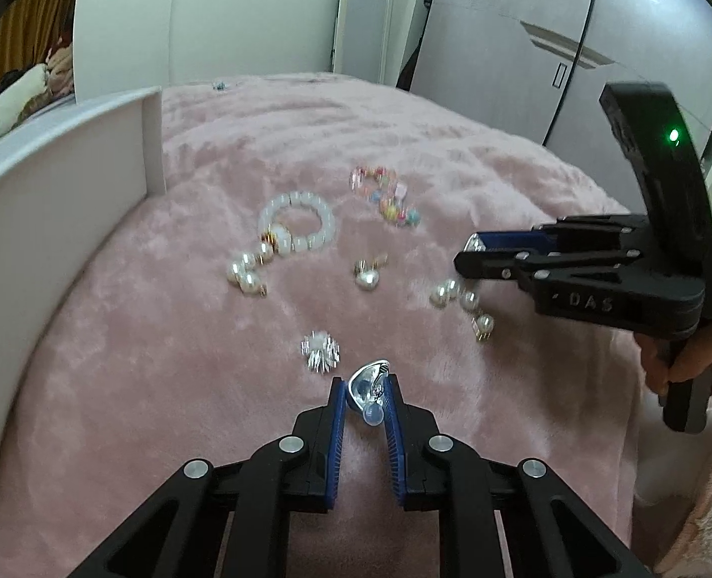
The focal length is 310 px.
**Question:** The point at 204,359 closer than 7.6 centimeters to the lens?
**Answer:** No.

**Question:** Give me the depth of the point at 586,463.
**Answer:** 11.9 centimeters.

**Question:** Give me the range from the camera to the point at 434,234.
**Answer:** 22.0 centimeters.

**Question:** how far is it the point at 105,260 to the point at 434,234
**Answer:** 23.4 centimeters.

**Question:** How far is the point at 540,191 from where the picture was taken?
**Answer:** 29.7 centimeters.

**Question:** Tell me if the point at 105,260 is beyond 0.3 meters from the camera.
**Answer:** No.

